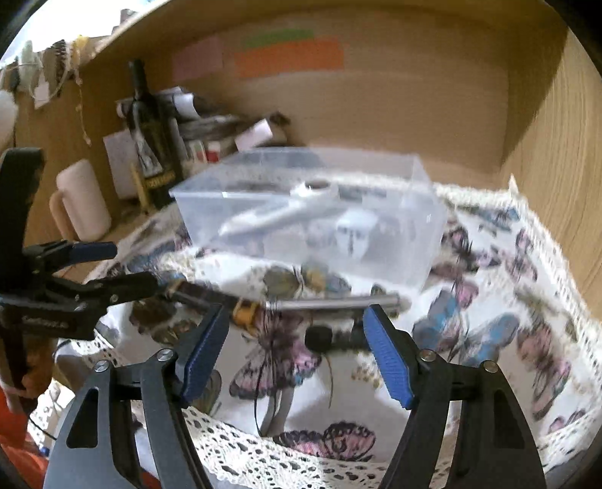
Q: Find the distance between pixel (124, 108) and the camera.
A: The camera is 314 mm from pixel (124, 108).
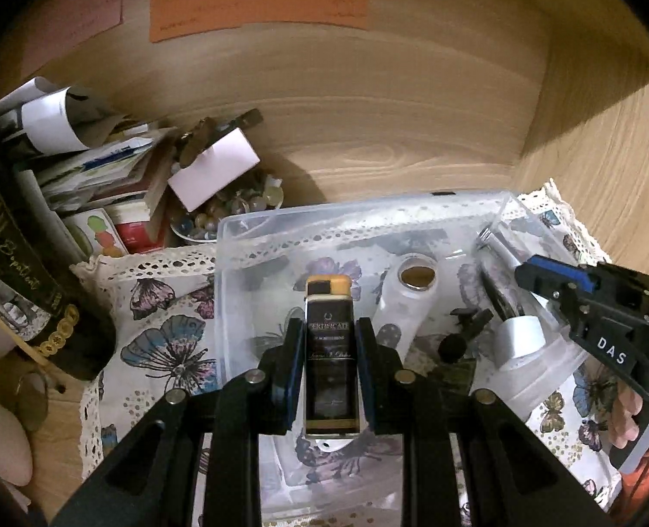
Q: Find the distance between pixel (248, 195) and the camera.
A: The camera is 213 mm from pixel (248, 195).
